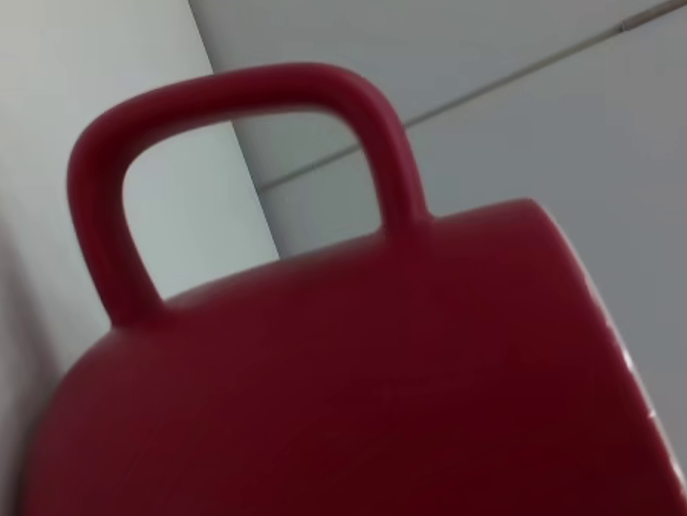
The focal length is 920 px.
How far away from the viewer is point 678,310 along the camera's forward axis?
16.93 inches

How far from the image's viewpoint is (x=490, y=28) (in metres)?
0.427

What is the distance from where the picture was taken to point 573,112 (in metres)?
0.422

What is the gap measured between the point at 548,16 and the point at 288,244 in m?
0.156

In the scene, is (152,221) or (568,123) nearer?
(152,221)

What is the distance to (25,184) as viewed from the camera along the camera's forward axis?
177mm

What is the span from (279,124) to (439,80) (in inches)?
3.02

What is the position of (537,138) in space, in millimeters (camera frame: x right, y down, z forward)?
(88, -54, 425)

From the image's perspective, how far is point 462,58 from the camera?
1.409 ft

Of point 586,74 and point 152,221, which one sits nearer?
point 152,221

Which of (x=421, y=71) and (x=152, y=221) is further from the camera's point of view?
(x=421, y=71)

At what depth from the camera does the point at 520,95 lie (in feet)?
1.396

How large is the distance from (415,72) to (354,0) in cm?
4.3

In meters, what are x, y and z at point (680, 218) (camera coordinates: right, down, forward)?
(0.150, -0.018, 0.422)

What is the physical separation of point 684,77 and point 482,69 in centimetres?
8.6

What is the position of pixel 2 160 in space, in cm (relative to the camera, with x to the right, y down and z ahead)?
(-6.3, -1.8, 17.1)

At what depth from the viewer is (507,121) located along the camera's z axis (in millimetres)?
427

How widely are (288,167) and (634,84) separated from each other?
0.520ft

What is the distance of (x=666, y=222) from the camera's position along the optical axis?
423 millimetres

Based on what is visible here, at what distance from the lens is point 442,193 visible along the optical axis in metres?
0.432

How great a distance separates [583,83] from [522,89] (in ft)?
0.087
